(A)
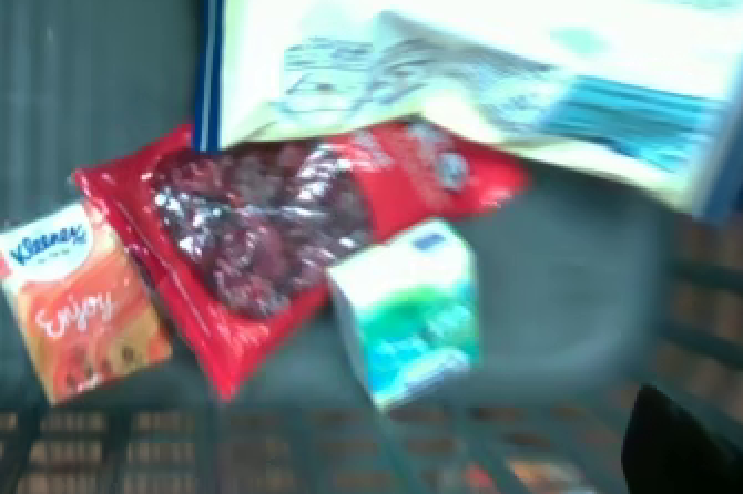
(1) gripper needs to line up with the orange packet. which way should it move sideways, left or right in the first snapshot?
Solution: Left
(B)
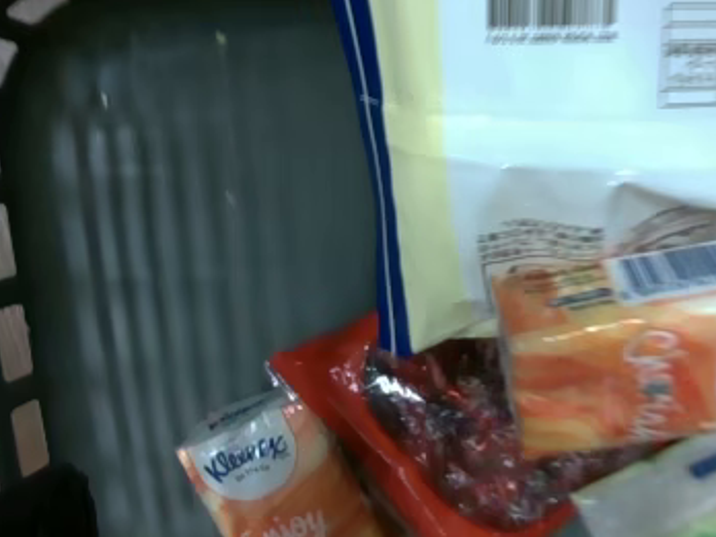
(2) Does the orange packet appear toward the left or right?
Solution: Right
